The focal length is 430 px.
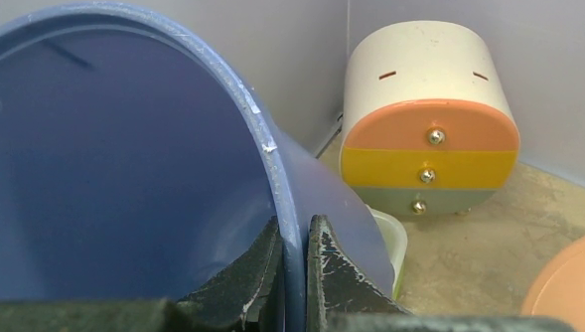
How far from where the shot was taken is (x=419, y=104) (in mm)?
475

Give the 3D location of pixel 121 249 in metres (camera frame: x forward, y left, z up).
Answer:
(0.283, 0.109, -0.053)

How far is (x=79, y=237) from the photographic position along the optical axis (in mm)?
279

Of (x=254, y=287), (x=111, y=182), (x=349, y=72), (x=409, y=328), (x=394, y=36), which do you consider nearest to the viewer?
(x=409, y=328)

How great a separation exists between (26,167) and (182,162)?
8.9cm

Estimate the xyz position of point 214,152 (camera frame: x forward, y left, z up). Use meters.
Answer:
(0.250, 0.045, 0.008)

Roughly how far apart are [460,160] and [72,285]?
441mm

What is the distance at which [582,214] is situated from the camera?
640 millimetres

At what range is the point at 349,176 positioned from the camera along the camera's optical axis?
586 mm

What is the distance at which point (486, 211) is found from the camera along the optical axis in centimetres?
66.2

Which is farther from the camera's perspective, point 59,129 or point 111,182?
point 111,182

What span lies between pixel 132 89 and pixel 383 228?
0.390 metres

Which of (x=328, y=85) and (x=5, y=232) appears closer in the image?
(x=5, y=232)

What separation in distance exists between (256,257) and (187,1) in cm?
39.7

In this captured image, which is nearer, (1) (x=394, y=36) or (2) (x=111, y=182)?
(2) (x=111, y=182)

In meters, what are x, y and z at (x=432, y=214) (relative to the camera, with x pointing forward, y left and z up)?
(0.633, -0.212, -0.072)

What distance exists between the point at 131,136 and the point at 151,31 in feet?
0.319

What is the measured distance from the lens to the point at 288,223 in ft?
0.406

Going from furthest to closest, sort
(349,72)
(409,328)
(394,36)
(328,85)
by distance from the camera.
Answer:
(328,85), (349,72), (394,36), (409,328)

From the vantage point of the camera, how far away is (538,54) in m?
0.586

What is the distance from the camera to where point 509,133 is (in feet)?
1.613

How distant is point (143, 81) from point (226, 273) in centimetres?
15.7

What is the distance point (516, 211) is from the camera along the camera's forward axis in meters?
0.656
